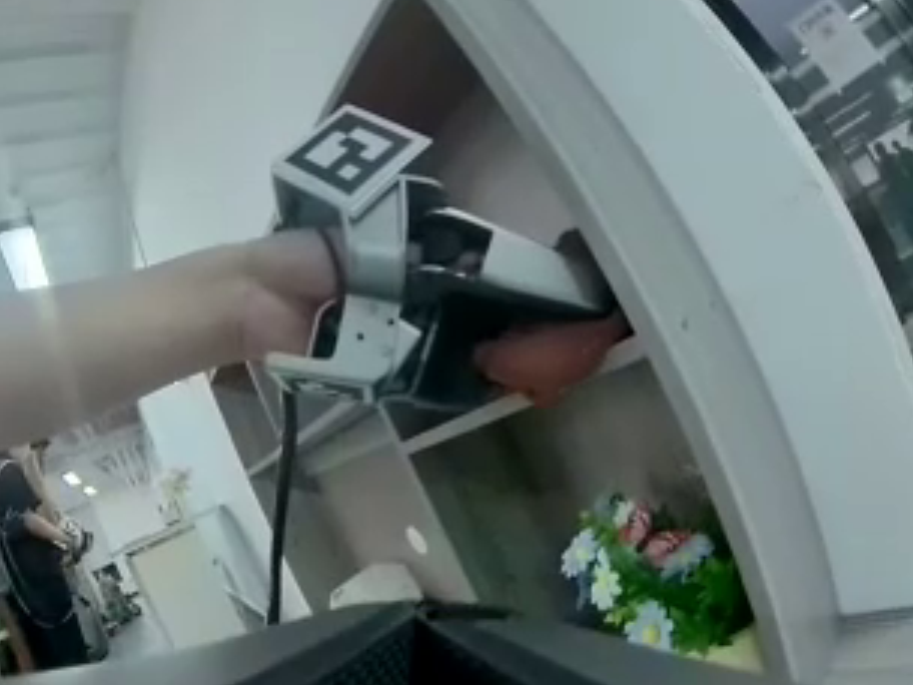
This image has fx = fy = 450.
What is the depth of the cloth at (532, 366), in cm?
24.1
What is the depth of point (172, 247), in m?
1.465
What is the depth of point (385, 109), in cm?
37.0
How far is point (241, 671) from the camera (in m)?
0.070
